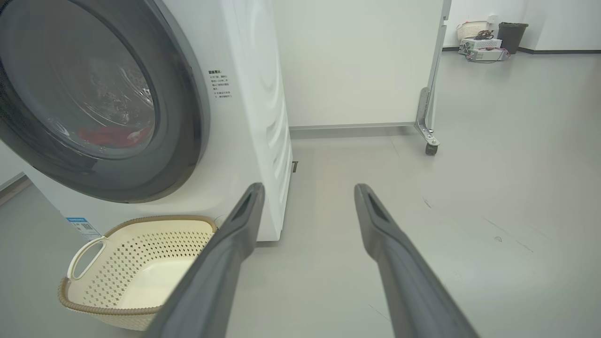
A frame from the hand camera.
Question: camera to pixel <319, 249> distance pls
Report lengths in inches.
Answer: 23.6 inches

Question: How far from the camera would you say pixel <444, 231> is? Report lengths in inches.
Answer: 23.6 inches

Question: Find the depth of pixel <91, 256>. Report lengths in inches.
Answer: 25.9 inches

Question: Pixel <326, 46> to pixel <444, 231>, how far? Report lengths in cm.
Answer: 72.9 centimetres

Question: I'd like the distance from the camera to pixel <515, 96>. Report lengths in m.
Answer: 1.276 metres

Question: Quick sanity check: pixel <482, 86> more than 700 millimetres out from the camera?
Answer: Yes

